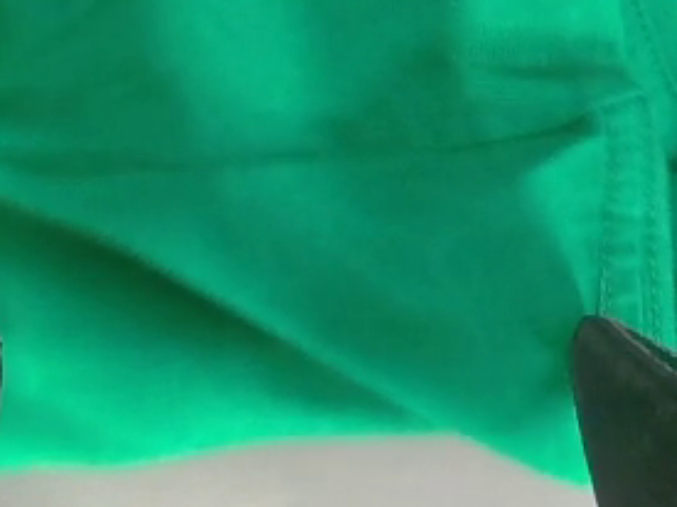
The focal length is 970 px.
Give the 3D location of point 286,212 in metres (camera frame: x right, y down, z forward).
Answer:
(-0.008, -0.006, 0.152)

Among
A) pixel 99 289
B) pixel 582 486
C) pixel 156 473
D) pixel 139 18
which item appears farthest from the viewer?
pixel 582 486

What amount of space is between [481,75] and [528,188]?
0.020 metres

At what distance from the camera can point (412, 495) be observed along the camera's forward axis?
0.662ft

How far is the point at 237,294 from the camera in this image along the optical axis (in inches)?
6.16

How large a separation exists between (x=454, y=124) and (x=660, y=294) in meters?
0.049

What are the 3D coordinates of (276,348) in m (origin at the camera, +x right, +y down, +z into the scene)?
(-0.011, 0.016, 0.167)

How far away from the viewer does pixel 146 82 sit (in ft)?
0.461

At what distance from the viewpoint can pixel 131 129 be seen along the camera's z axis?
14.3 cm

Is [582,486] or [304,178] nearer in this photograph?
[304,178]

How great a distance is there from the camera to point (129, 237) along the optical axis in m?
0.150

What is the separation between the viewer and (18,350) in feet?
0.524

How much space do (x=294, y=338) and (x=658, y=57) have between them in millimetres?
75

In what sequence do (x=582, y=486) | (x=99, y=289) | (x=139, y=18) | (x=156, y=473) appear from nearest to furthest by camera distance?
(x=139, y=18) → (x=99, y=289) → (x=156, y=473) → (x=582, y=486)

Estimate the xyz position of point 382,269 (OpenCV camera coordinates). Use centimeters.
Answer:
(0.7, 0.2, 15.7)

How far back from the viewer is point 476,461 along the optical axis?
7.90 inches

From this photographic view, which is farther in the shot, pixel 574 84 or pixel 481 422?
pixel 481 422

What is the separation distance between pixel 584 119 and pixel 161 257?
0.231ft

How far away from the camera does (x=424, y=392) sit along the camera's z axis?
0.552 ft

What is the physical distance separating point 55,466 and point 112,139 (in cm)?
7.3

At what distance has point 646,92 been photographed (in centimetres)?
15.7

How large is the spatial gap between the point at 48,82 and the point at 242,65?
2.8cm

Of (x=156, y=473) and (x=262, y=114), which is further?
(x=156, y=473)
